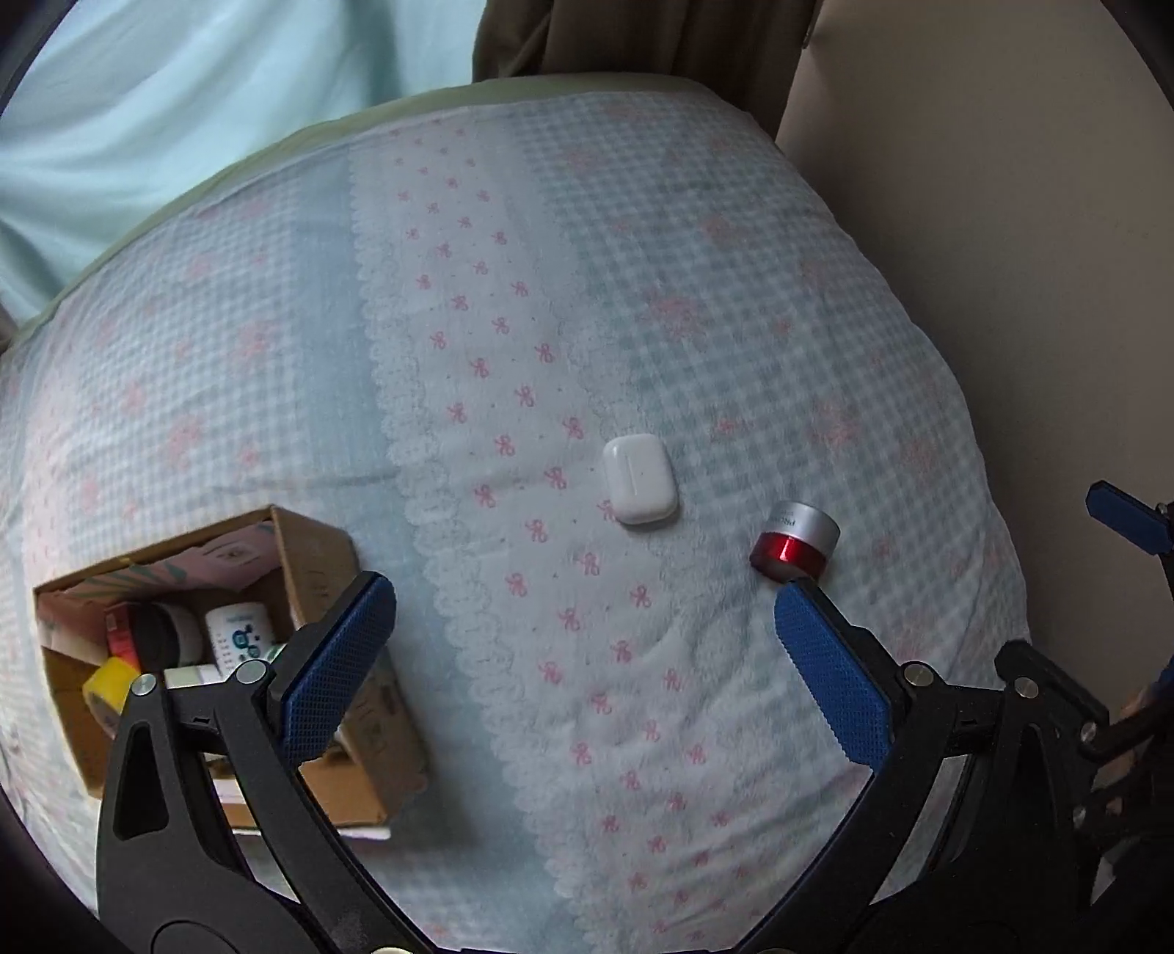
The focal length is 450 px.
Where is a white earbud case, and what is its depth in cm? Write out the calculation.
Pixel: (640, 479)
Opposite edges: (629, 434), (650, 525)
Span in pixels = √((650 − 629)² + (525 − 434)²) = 93 px
Actual span ≈ 6.0 cm
Depth = focal length × actual span ÷ span in pixels = 450 × 6.0 ÷ 93 = 29.0 cm
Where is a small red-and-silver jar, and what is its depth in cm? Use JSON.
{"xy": [797, 541], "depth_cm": 25.5}
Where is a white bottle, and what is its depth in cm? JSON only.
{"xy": [239, 632], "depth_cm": 20.5}
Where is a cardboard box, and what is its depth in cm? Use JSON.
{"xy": [323, 558], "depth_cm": 21.6}
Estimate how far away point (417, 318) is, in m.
0.323
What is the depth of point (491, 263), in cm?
34.5
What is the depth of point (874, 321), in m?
0.371
